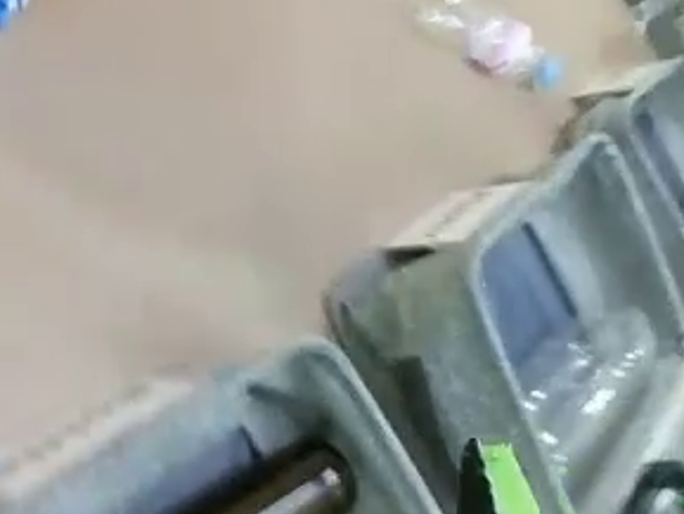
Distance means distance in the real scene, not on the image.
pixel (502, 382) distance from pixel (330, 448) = 114 mm.
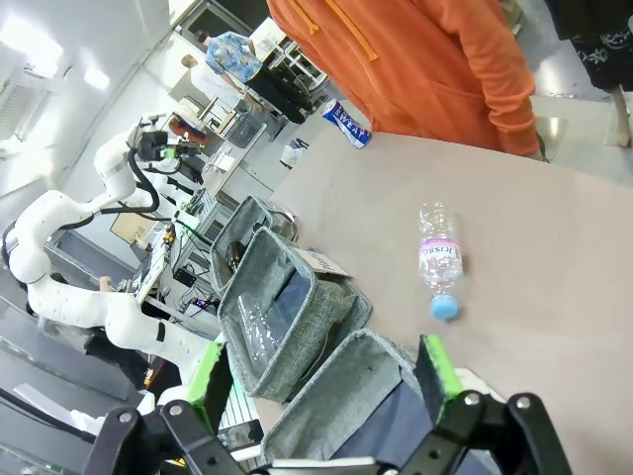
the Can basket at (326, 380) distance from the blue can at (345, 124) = 598 mm.
